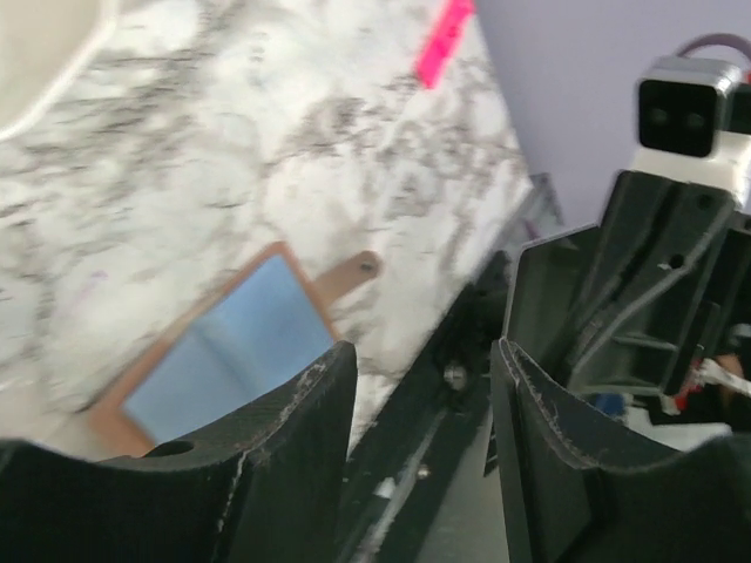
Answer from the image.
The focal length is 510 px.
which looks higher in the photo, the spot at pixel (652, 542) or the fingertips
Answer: the fingertips
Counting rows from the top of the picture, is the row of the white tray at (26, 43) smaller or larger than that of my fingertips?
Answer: smaller
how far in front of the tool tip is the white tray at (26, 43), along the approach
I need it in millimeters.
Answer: 129 mm
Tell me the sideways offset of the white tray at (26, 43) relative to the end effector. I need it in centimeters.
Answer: left by 16.6 cm
